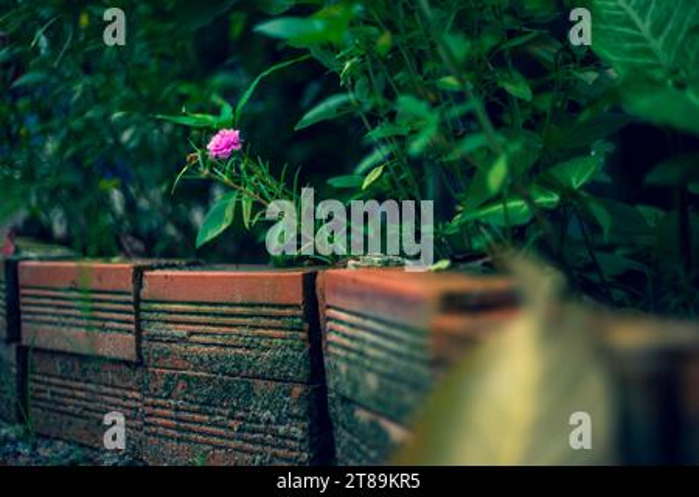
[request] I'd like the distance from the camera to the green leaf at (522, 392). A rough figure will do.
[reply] 59 centimeters
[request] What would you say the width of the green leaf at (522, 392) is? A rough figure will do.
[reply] 7 centimeters
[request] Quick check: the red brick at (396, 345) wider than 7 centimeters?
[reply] yes
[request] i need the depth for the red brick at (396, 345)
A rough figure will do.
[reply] 74 centimeters
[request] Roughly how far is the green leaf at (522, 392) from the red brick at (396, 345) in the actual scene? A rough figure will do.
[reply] 15 centimeters
